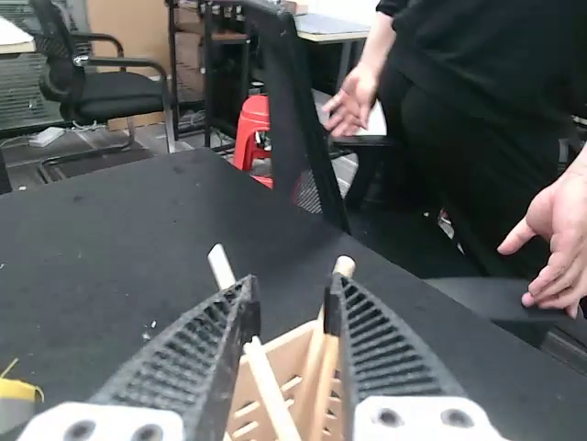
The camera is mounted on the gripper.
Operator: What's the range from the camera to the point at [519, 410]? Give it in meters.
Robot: 0.336 meters.
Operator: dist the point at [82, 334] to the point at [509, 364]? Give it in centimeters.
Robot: 36.9 centimeters.
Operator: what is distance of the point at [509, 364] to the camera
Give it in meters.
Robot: 0.371 meters.
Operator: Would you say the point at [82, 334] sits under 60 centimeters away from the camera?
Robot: Yes.
